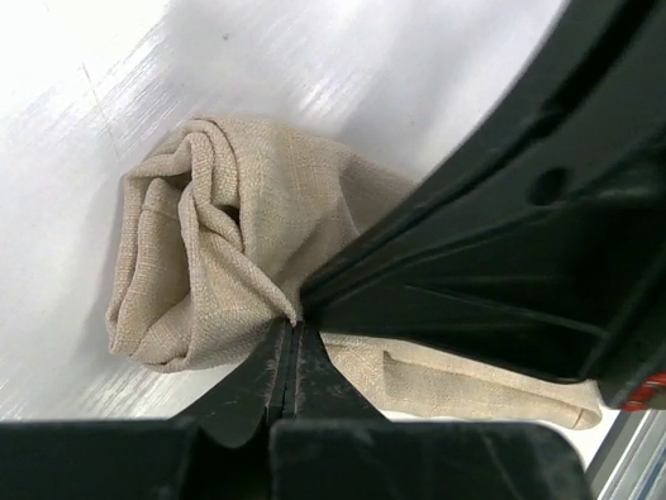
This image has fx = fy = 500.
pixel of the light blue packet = not in frame
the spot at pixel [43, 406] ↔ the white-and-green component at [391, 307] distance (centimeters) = not in the image
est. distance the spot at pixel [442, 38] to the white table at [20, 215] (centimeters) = 17.1
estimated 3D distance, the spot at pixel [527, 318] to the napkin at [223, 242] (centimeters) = 8.6
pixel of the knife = no knife in this image
